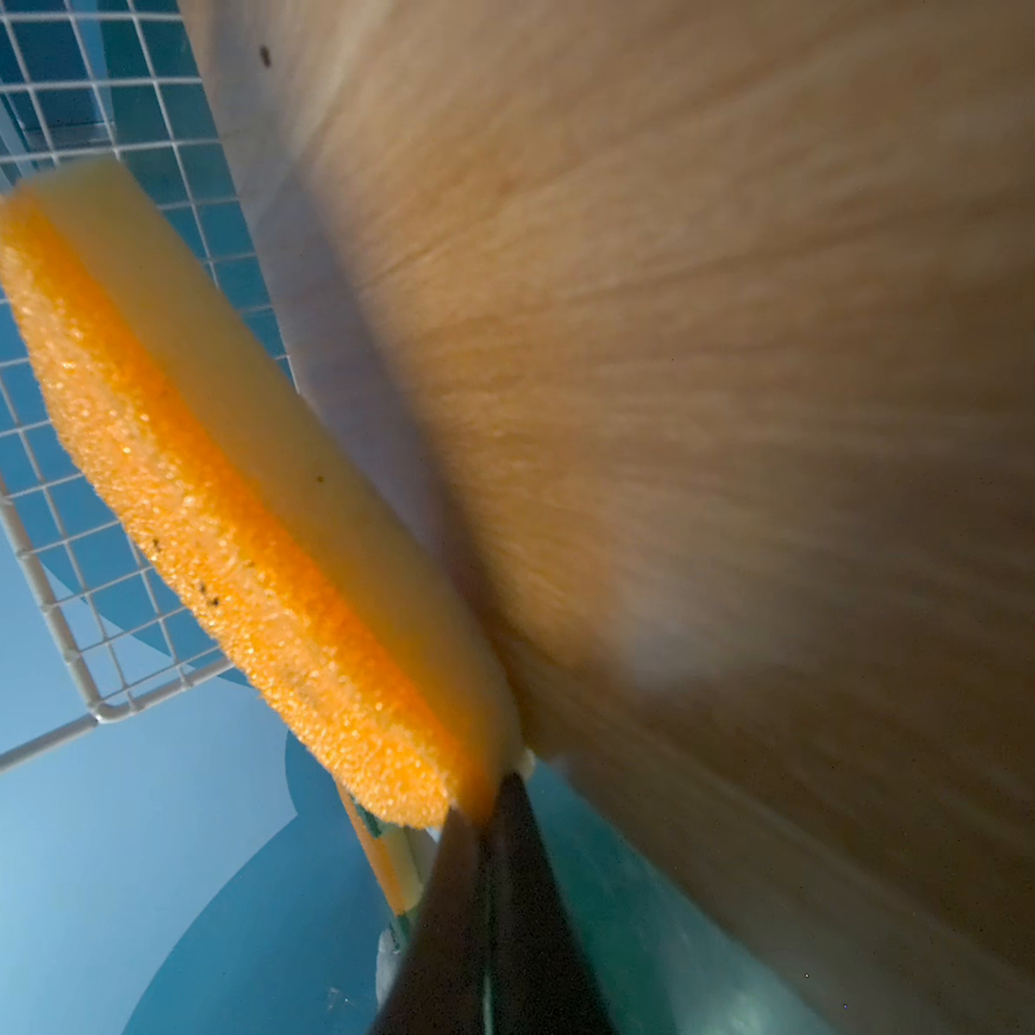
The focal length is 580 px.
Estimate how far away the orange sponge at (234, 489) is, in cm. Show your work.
Physical size ≈ 10.8 cm
Edges: (5, 195), (487, 813)
Size in the image = √((487 − 5)² + (813 − 195)²) = 784 px
Depth = focal length × physical size ÷ size in the image = 580 × 10.8 ÷ 784 = 8.0 cm
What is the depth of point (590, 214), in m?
0.045
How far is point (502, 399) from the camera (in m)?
0.066
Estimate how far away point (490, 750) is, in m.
0.088
